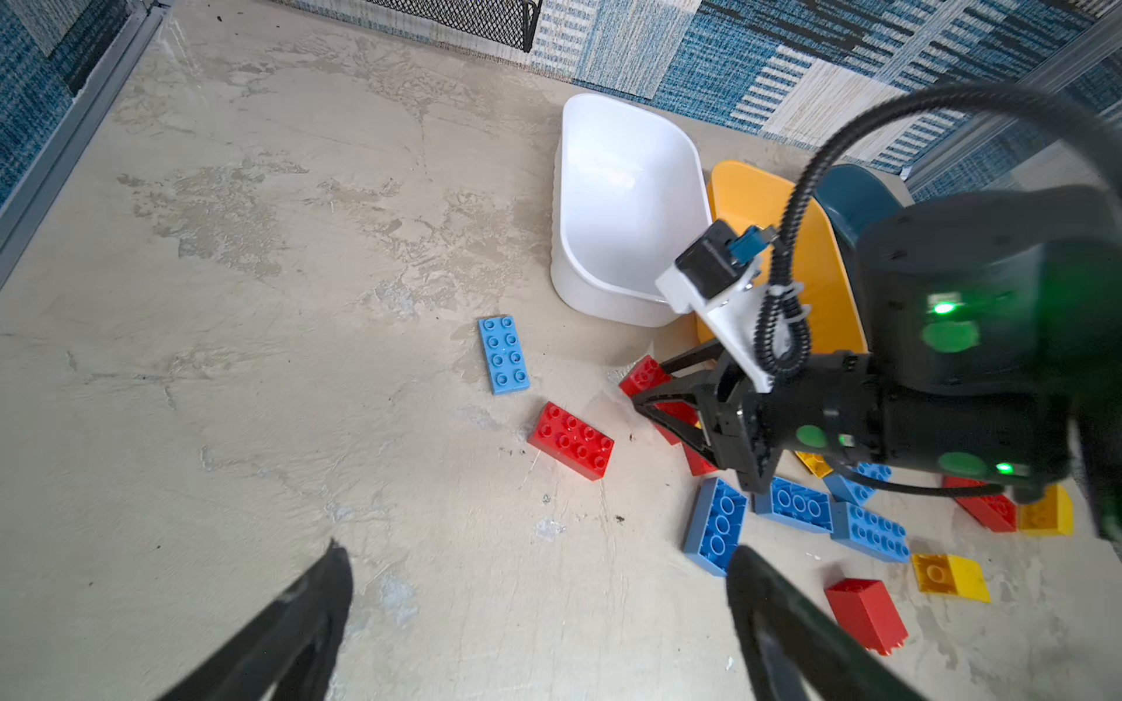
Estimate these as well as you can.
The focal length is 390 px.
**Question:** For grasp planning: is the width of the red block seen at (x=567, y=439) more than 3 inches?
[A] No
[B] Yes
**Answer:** A

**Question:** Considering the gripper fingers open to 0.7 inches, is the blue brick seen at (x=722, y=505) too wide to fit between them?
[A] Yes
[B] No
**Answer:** A

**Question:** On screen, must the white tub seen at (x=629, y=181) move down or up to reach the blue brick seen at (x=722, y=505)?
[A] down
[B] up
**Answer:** A

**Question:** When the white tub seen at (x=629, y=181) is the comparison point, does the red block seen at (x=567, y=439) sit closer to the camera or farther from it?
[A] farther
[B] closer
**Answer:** B

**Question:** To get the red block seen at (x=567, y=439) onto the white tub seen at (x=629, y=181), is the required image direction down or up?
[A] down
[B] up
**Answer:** B

